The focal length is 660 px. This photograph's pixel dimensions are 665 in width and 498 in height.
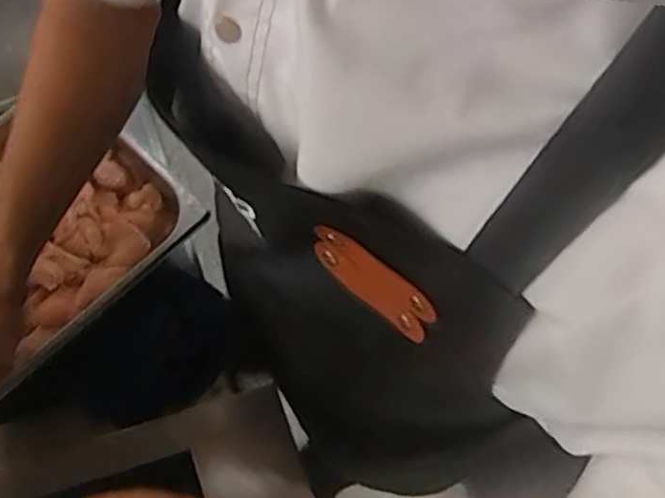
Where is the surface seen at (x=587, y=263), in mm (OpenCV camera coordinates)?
(78, 6, 226)

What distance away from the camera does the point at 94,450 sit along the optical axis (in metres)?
0.627

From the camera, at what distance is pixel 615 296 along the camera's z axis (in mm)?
223

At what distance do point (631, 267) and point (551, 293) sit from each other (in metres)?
0.033

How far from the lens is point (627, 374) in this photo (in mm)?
237

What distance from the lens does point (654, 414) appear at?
9.46 inches

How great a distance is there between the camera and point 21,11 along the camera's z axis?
84.1 centimetres

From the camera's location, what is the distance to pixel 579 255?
0.226 metres

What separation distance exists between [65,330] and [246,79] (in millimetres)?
437

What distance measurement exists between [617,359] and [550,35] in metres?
0.110

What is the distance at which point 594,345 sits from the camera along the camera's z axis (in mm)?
242

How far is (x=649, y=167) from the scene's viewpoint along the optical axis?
19.9 cm

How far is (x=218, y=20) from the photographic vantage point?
0.276 metres

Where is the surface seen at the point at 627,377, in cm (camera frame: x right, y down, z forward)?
(9.6, 4.4, 23.9)

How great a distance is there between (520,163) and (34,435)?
588 mm

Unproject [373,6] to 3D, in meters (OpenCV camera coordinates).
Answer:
(0.010, -0.072, 0.208)

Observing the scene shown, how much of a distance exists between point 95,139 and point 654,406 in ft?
1.422
